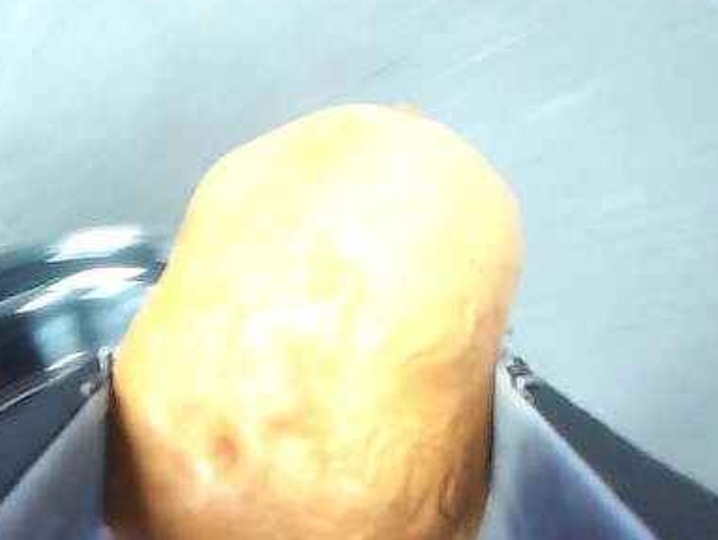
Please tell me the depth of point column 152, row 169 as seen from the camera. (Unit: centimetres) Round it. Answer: 51 centimetres
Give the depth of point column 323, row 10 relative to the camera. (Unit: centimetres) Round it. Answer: 59 centimetres
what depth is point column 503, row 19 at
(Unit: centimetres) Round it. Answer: 61 centimetres
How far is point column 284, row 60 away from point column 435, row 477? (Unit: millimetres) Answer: 490 millimetres
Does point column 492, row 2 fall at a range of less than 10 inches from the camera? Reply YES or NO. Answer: NO
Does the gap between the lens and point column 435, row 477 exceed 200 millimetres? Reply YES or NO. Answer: NO
